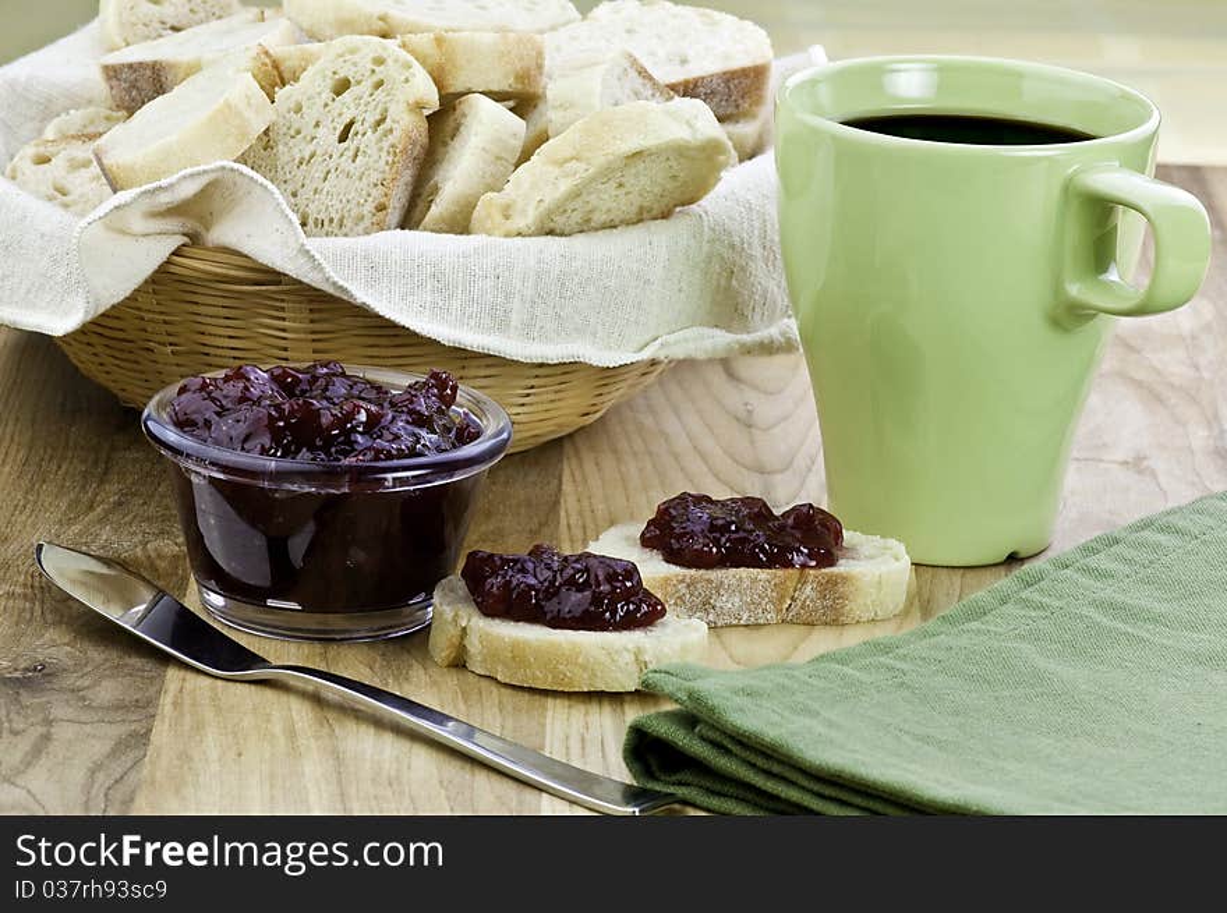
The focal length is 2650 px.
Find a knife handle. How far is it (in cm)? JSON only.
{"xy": [485, 745], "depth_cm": 54.4}
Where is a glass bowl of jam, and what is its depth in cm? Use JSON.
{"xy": [325, 491], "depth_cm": 57.7}
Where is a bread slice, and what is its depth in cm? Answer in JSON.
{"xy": [771, 587], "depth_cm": 60.9}
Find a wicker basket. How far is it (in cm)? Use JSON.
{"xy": [310, 329], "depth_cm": 65.6}
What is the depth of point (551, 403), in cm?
68.5
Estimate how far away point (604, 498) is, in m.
0.680
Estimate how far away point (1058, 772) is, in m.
0.526
